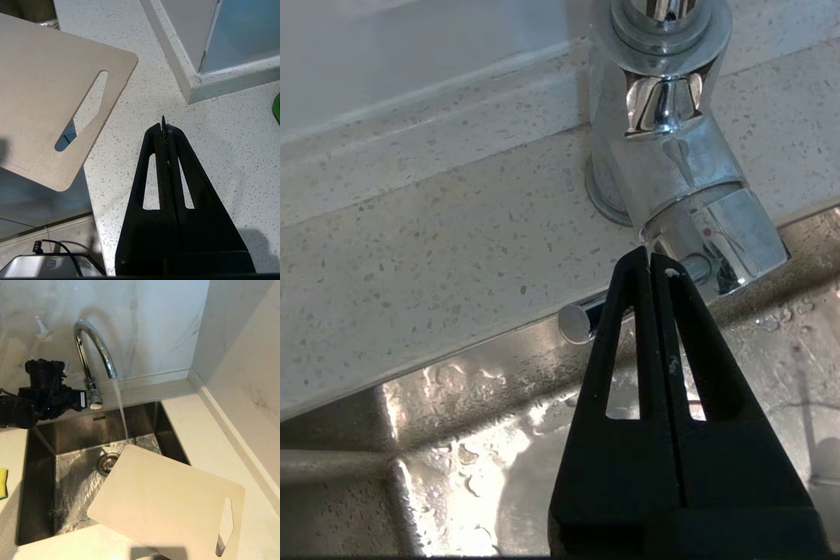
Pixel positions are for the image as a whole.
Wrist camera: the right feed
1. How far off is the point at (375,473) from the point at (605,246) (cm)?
27.4
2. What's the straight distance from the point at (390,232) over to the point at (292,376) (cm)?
8.0
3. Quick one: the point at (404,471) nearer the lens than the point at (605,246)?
Nope.
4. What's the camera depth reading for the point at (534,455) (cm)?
41.3
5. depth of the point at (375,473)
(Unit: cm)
39.5
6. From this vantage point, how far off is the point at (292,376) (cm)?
24.1
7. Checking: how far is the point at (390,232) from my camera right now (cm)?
26.1
